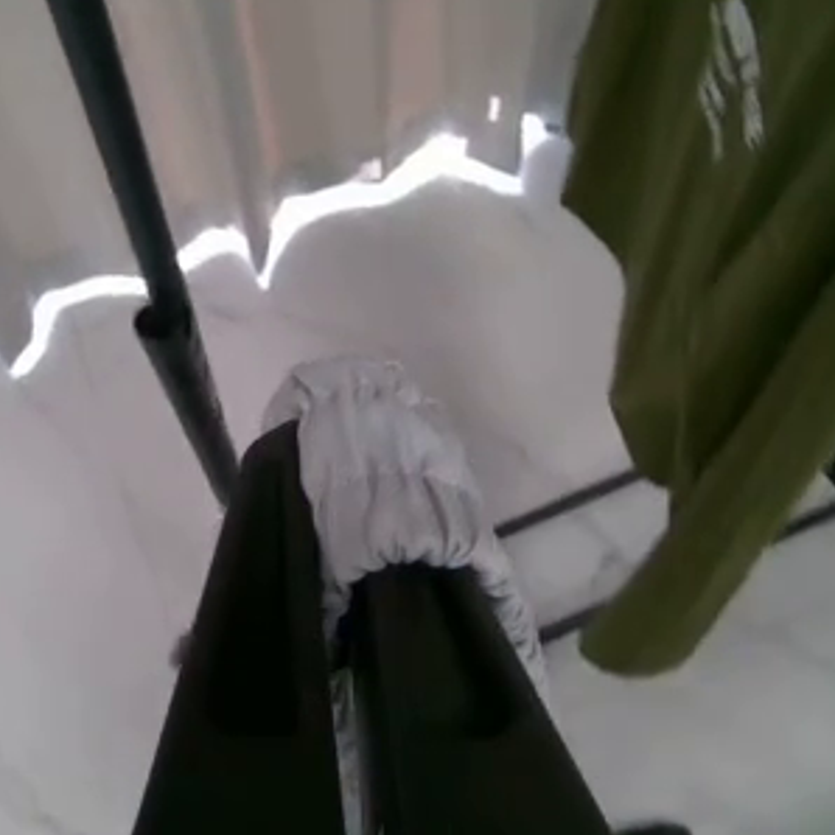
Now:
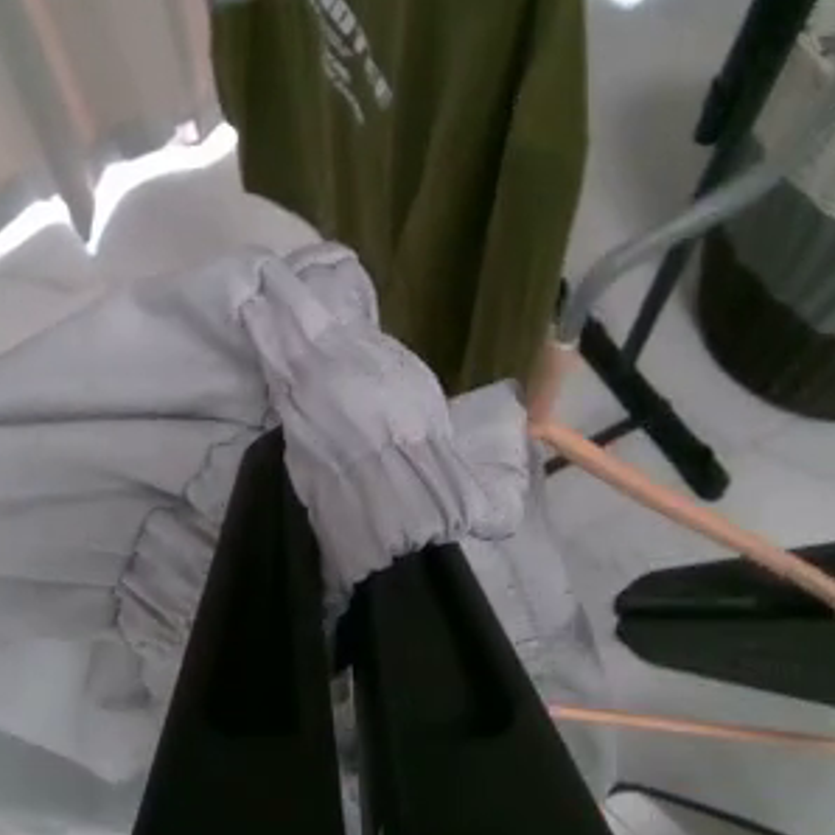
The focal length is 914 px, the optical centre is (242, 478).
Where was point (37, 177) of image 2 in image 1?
[219, 205]
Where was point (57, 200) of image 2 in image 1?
[233, 229]
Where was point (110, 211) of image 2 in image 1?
[284, 244]
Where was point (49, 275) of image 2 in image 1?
[217, 305]
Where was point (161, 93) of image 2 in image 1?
[352, 128]
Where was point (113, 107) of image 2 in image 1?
[302, 140]
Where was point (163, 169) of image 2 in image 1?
[341, 205]
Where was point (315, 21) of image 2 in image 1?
[710, 36]
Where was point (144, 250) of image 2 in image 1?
[314, 287]
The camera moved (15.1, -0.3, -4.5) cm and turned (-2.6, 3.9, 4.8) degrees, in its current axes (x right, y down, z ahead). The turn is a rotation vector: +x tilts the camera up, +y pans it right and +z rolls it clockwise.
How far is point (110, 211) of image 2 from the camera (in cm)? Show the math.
Same point in image 1: (284, 244)
Lens distortion: small
Without the rotation = (284, 244) rotated by (2.6, -3.9, -4.8) degrees = (200, 199)
Parallax in x = 200 - 110 = 90 px
Pixels from centre = 200 - 242 = -42 px
Depth = (focal length * move right - pixels from centre * move ahead) / parallax = (914 * 15.1 - (-42) * (-4.5)) / 90 = (13801.4 - 189) / 90 = 13612.4 / 90 = 151.2 cm
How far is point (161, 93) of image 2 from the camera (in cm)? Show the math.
Same point in image 1: (352, 128)
Lens distortion: small
Without the rotation = (352, 128) rotated by (2.6, -3.9, -4.8) degrees = (259, 76)
Parallax in x = 259 - 161 = 98 px
Pixels from centre = 259 - 242 = 17 px
Depth = (focal length * move right - pixels from centre * move ahead) / parallax = (914 * 15.1 - 17 * (-4.5)) / 98 = (13801.4 - (-76.5)) / 98 = 13877.9 / 98 = 141.6 cm
